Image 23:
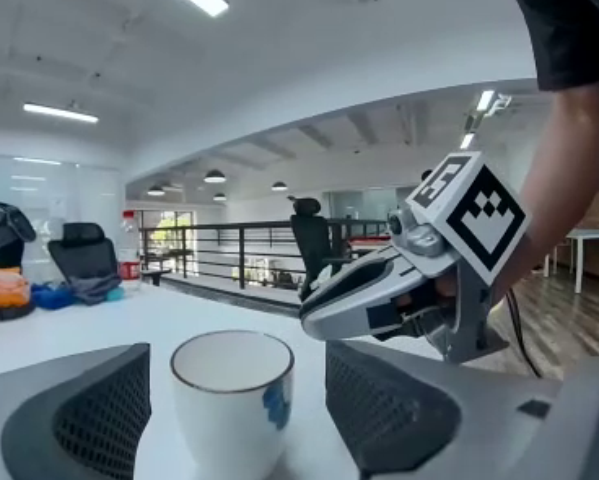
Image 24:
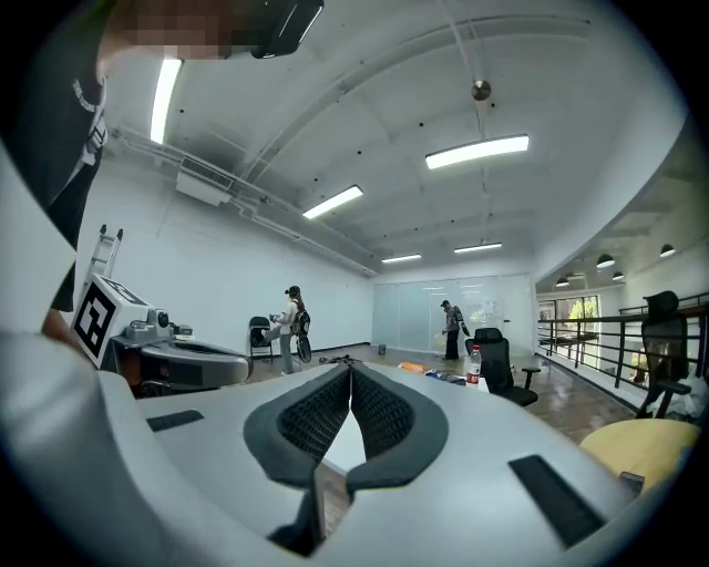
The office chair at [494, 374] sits 1.29 metres from the camera.
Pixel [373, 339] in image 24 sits 6.12 metres from the camera.
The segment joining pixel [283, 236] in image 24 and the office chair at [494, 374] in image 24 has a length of 4.73 metres.
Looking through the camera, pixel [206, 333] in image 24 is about 2.52 metres away.
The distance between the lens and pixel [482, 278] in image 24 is 4.44 metres.
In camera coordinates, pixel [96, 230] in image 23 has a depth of 1.41 metres.
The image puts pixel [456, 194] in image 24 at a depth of 3.17 metres.
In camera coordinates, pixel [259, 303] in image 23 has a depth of 2.97 metres.
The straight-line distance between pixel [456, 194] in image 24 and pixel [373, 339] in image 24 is 5.36 metres.
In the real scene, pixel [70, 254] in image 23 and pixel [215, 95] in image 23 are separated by 3.11 metres, point to point.
